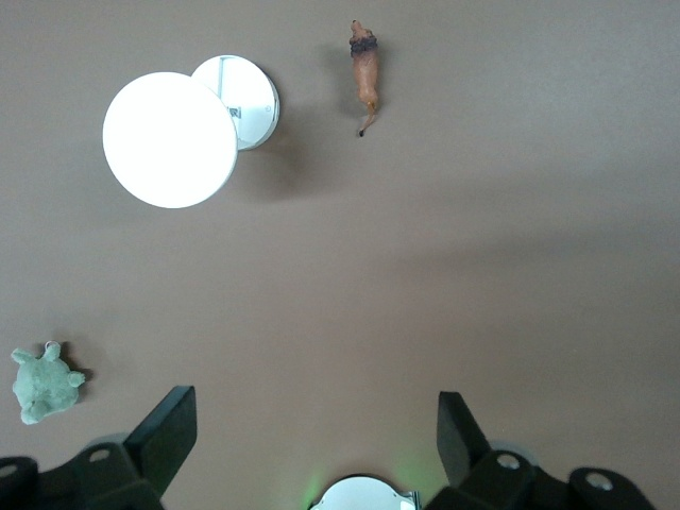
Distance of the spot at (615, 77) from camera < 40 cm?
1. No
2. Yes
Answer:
1
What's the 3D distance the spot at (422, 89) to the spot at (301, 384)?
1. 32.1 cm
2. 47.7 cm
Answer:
2
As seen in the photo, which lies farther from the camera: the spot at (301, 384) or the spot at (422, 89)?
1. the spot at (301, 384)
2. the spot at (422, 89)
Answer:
1
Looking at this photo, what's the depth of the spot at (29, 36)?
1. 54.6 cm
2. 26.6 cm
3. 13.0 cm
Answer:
1
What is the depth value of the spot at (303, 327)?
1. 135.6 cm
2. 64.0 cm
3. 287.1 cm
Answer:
2
